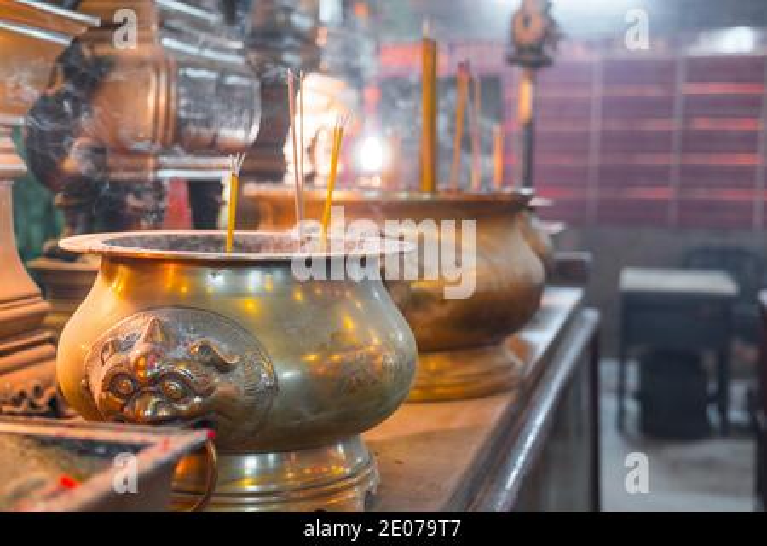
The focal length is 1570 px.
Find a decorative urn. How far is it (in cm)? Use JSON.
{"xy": [242, 359], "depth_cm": 175.6}
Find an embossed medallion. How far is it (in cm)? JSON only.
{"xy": [183, 372], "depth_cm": 172.7}
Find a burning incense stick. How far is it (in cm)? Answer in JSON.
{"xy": [428, 111], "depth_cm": 257.8}
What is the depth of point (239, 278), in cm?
180.4
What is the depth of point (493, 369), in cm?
261.2
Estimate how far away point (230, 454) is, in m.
1.845
